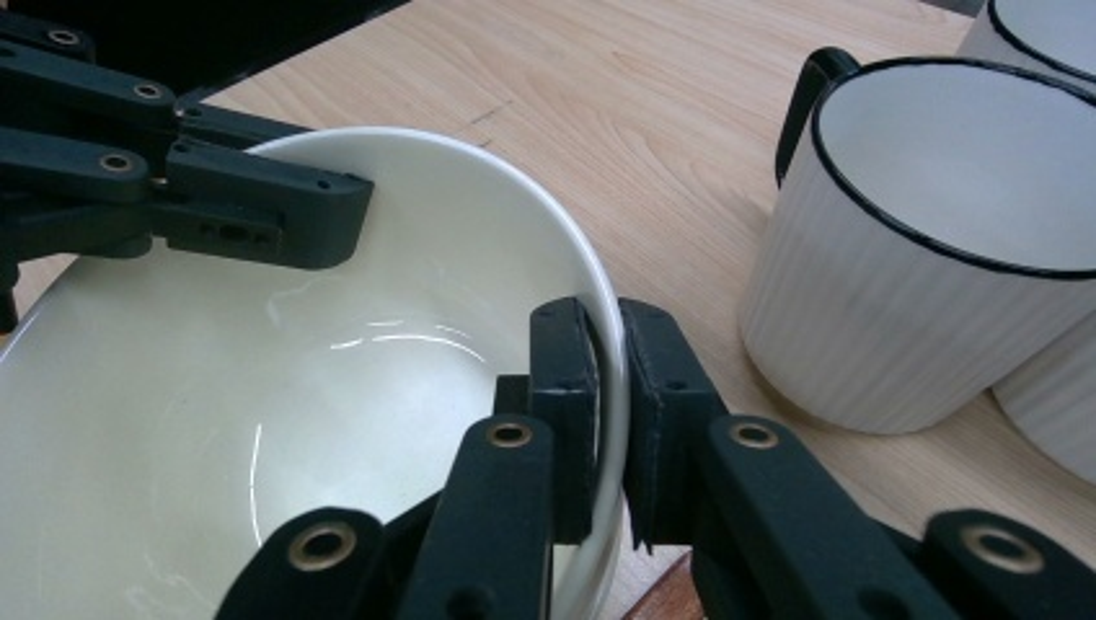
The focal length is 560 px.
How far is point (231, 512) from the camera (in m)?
0.12
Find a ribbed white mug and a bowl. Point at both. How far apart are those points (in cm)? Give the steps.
Ribbed white mug: at (924, 277), depth ≈ 13.4 cm
Bowl: at (239, 393), depth ≈ 13.2 cm
Gap across the image ≈ 16.6 cm
Depth gap = 13.4 − 13.2 = 0.2 cm
Distance = √(gap across the image² + depth gap²) = √(16.6² + 0.2²) = 16.6 cm
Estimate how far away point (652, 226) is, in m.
0.27
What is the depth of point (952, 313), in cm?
13.8
